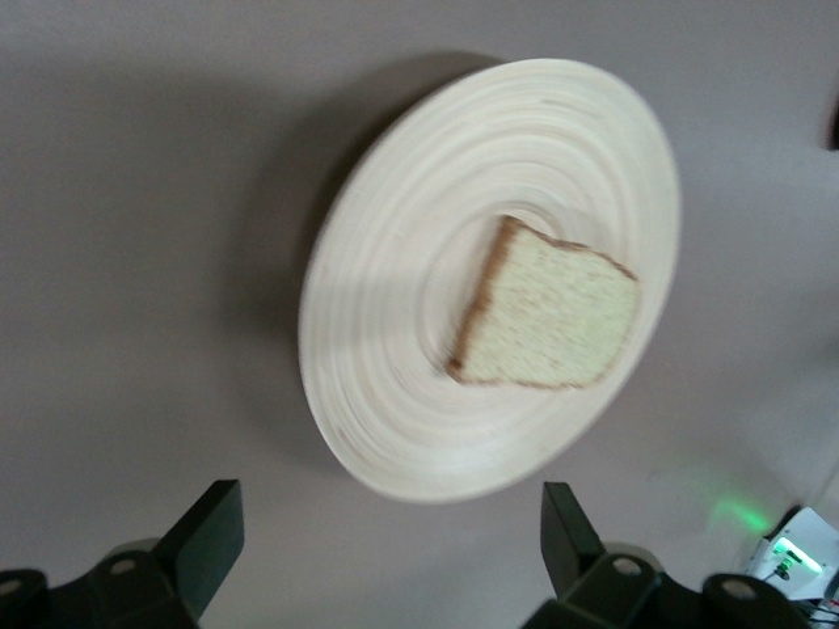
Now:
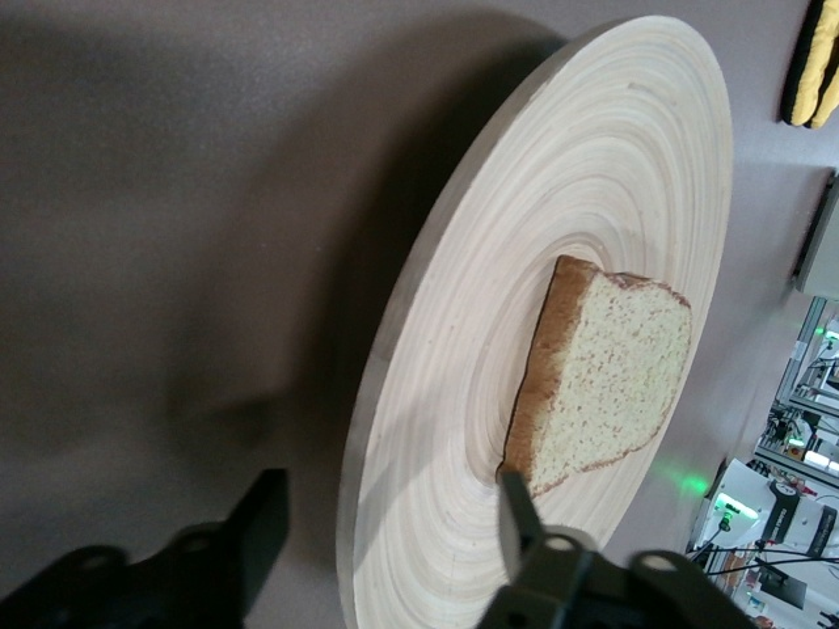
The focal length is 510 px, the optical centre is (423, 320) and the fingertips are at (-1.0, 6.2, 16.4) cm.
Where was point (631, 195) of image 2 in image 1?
[575, 182]
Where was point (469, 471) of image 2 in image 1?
[419, 349]
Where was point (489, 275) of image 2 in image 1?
[430, 211]
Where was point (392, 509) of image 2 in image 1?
[344, 349]
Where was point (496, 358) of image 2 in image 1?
[444, 274]
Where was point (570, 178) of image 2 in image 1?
[504, 159]
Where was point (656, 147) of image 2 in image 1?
[593, 147]
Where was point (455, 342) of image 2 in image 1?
[402, 248]
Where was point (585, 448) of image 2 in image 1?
[519, 364]
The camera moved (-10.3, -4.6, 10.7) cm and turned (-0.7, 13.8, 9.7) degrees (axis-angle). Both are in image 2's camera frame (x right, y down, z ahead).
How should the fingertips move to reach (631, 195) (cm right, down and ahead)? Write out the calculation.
In image 1: (575, 182)
Lens distortion: small
Without the rotation = (575, 182) rotated by (0.7, -13.8, -9.7) degrees = (424, 168)
Shift in x = 424 − 631 = -207 px
Pixels from centre = 424 − 423 = 1 px
Depth = (focal length × move right − pixels from centre × move ahead) / shift = (510 × (-10.3) − 1 × 10.7) / (-207) = (-5253 − 10.7) / (-207) = -5263.7 / (-207) = 25.4 cm
Right of the camera = (x − centre x) × depth / focal length = (631 − 423) × 25.4 / 510 = 10.4 cm
Down from the camera = (y − centre y) × depth / focal length = (195 − 320) × 25.4 / 510 = -6.2 cm
From the fingertips = (right, down, depth) − fingertips = (10.4, -6.2, 25.4) − (-1.0, 6.2, 16.4) = (11.4, -12.4, 9.0) cm
Would closing now pinch that exact spot? no
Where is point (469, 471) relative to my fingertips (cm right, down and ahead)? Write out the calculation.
In image 1: (419, 349)
Lens distortion: small
Without the rotation = (419, 349) rotated by (0.7, -13.8, -9.7) degrees = (299, 354)
Shift in x = 299 − 469 = -170 px
Pixels from centre = 299 − 423 = -124 px
Depth = (focal length × move right − pixels from centre × move ahead) / shift = (510 × (-10.3) − (-124) × 10.7) / (-170) = (-5253 − (-1326.8)) / (-170) = -3926.2 / (-170) = 23.1 cm
Right of the camera = (x − centre x) × depth / focal length = (469 − 423) × 23.1 / 510 = 2.1 cm
Down from the camera = (y − centre y) × depth / focal length = (471 − 320) × 23.1 / 510 = 6.8 cm
From the fingertips = (right, down, depth) − fingertips = (2.1, 6.8, 23.1) − (-1.0, 6.2, 16.4) = (3.1, 0.6, 6.7) cm
Would closing now pinch that exact spot? no
